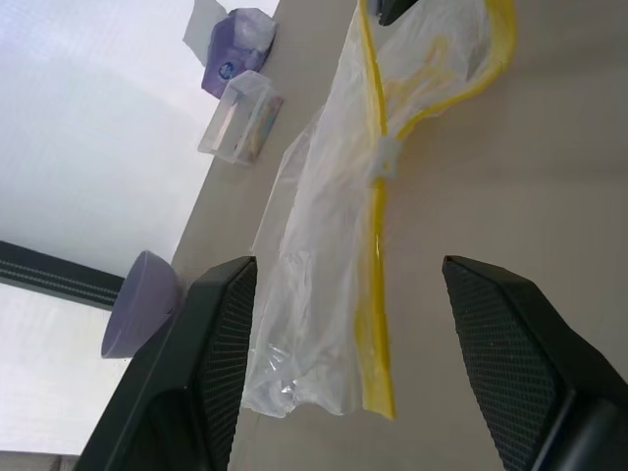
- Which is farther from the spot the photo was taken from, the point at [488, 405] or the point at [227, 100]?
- The point at [227, 100]
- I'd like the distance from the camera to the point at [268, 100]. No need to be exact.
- ~41cm
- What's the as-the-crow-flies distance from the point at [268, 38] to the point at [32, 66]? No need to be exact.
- ~43cm
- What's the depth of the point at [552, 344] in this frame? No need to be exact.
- ~6cm
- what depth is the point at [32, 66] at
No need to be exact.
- ~65cm
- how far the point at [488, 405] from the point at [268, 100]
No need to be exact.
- ~39cm
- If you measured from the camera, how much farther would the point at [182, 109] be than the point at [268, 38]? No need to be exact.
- ~22cm
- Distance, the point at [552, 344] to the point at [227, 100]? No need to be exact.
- ~47cm
